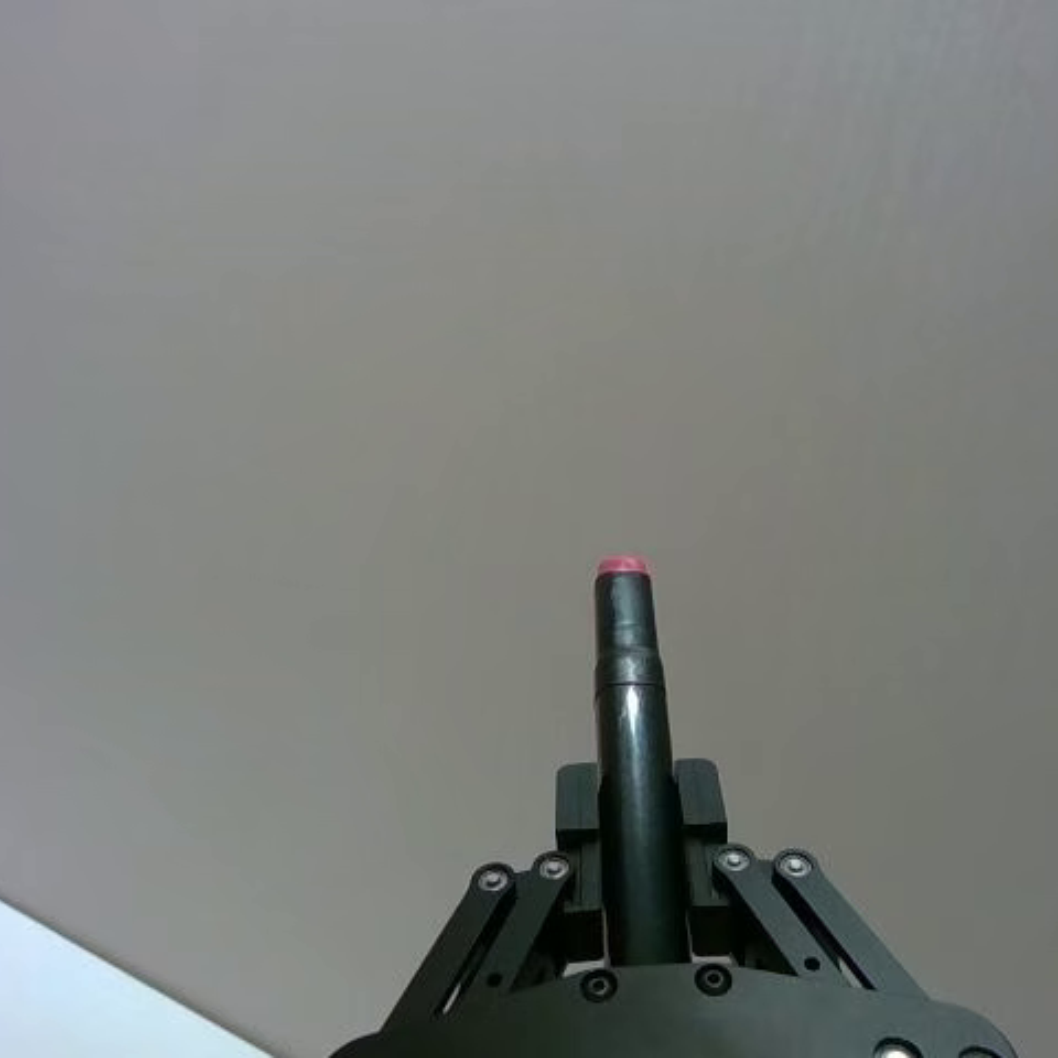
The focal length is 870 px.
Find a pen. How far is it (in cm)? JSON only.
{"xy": [627, 739], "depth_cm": 15.6}
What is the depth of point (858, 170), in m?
0.261
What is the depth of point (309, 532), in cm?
32.9
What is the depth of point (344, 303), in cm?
32.2
